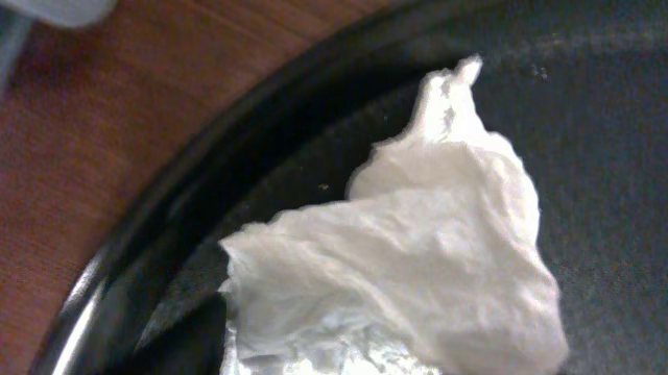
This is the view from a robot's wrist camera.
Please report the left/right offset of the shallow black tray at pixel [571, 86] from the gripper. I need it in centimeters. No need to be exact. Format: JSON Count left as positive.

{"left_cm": -7}

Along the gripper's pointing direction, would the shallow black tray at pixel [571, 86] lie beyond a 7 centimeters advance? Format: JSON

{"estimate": false}

